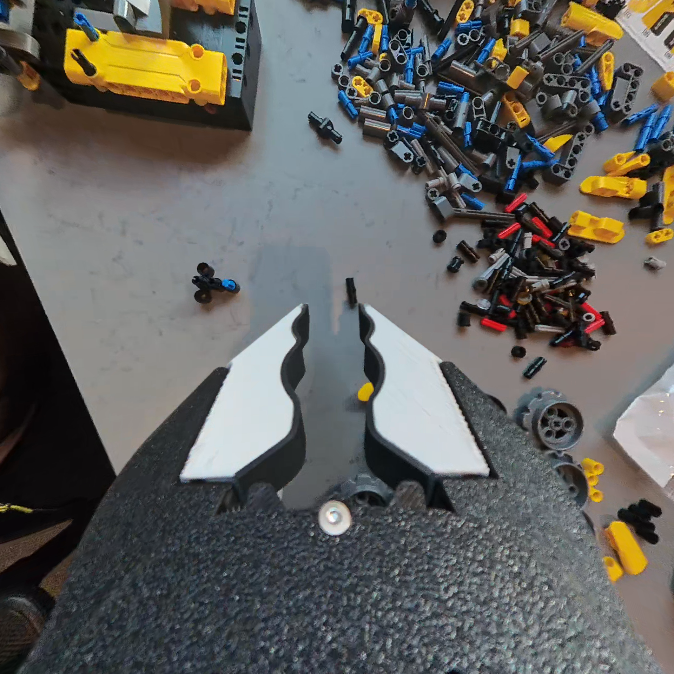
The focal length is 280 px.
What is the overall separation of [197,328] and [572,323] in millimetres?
239

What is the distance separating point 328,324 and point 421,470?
4.84 inches

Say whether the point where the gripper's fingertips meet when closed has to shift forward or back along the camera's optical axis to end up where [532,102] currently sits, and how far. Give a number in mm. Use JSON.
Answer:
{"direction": "forward", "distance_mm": 23}

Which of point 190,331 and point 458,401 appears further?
point 190,331

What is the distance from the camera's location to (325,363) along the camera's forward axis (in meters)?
0.178

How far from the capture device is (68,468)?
25.5cm

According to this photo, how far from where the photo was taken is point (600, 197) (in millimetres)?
188

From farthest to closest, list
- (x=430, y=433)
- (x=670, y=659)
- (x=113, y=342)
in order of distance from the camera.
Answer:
(x=670, y=659) > (x=113, y=342) > (x=430, y=433)

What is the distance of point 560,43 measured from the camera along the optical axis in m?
0.174

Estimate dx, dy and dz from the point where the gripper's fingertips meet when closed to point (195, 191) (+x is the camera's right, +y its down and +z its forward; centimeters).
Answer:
(-8.5, -7.4, 1.9)

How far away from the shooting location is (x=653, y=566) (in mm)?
194

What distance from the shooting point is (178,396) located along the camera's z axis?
172 millimetres

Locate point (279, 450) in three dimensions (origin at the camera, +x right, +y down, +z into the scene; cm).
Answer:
(-1.4, 2.7, 6.8)

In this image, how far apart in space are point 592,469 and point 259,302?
0.783ft

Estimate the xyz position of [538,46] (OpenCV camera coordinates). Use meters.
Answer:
(0.125, -0.180, 0.176)

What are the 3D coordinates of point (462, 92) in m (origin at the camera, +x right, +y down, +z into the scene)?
(0.078, -0.151, 0.175)

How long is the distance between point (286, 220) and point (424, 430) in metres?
0.151

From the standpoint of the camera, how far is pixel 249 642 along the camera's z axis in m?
0.038

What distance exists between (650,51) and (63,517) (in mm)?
693

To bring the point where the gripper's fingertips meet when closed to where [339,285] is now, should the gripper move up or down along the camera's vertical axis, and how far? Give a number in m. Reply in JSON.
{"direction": "up", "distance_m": 0.019}

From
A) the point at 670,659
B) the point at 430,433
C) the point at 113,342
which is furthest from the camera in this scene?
the point at 670,659

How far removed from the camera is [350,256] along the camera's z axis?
17.8 centimetres

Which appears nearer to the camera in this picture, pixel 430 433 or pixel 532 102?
pixel 430 433

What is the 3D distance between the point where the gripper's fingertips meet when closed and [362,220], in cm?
6.7

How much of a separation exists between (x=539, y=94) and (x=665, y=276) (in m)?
0.147

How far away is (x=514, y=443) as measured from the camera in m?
0.070
